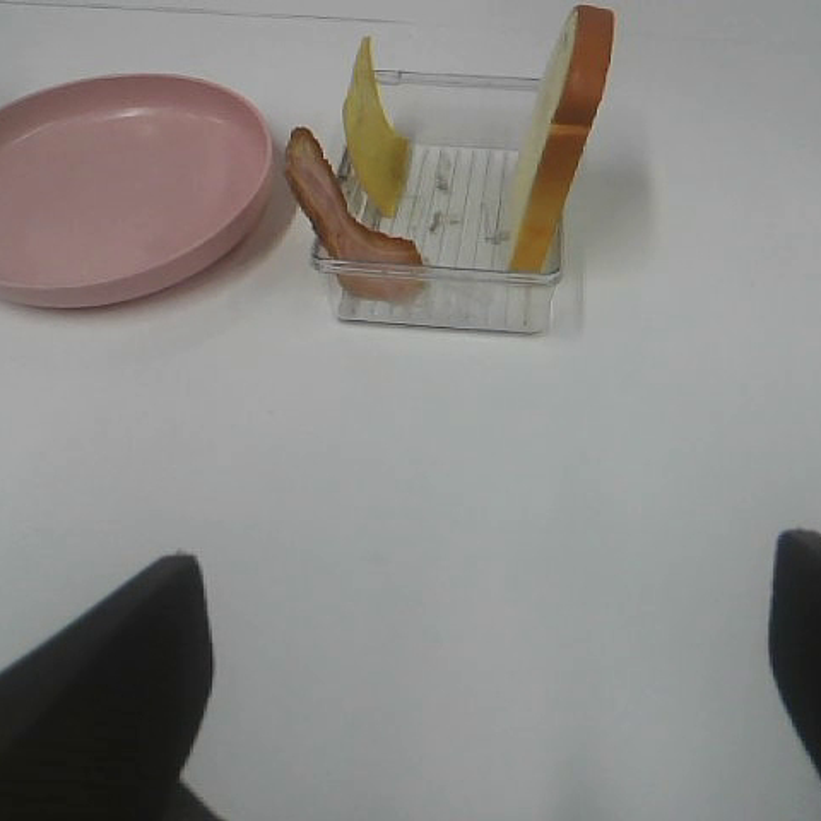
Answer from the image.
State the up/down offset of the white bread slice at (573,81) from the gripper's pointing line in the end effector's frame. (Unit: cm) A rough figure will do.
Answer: up: 6
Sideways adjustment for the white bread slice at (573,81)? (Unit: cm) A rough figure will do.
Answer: right: 5
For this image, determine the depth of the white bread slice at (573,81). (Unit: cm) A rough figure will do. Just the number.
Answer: 42
